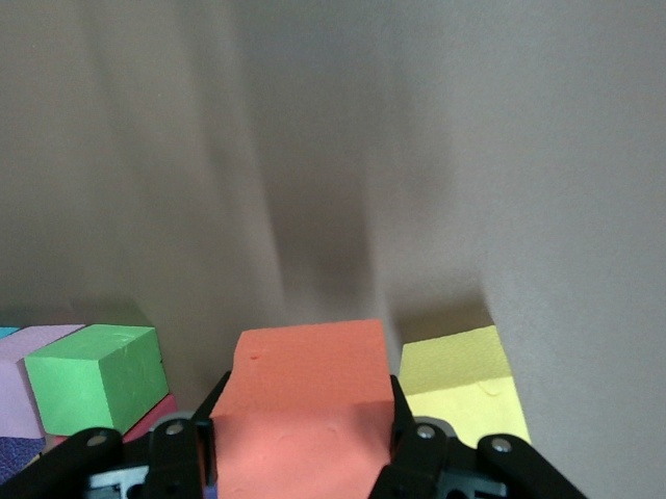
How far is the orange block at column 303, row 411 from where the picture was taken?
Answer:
12.2 cm
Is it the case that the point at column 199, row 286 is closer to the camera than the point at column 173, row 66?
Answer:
no
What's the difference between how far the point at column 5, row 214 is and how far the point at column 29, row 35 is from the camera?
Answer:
4.6 cm
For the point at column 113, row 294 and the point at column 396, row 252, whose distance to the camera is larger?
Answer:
the point at column 113, row 294
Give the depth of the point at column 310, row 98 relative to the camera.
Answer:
23.9 cm
